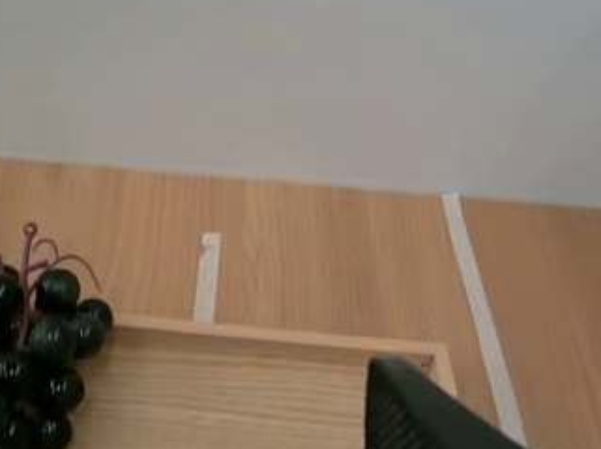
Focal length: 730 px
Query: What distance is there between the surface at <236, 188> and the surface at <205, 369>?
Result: about 6.1 inches
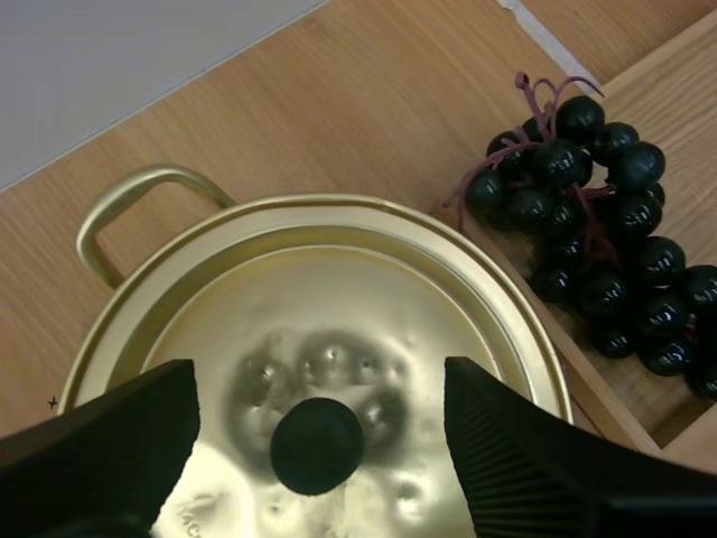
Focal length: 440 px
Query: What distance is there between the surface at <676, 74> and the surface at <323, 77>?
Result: about 8.1 inches
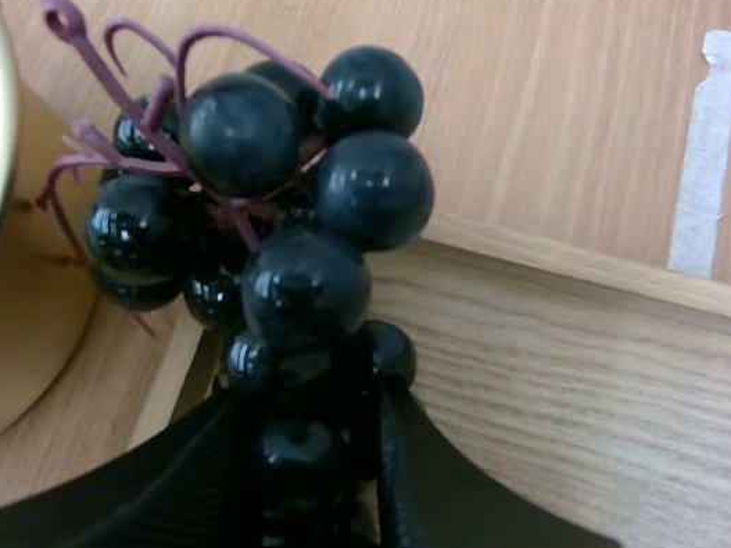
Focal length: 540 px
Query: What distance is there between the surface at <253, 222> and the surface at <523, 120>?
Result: about 4.0 inches
